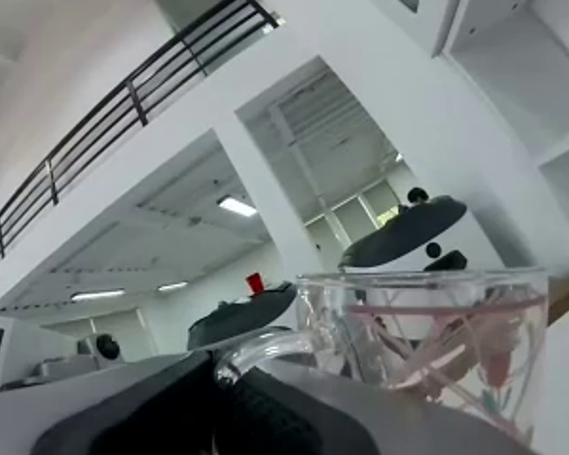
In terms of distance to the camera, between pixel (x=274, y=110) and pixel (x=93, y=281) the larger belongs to pixel (x=93, y=281).
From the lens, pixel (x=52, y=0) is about two hundred twenty-one centimetres away.
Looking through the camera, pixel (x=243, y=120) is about two hundred twenty-five centimetres away.
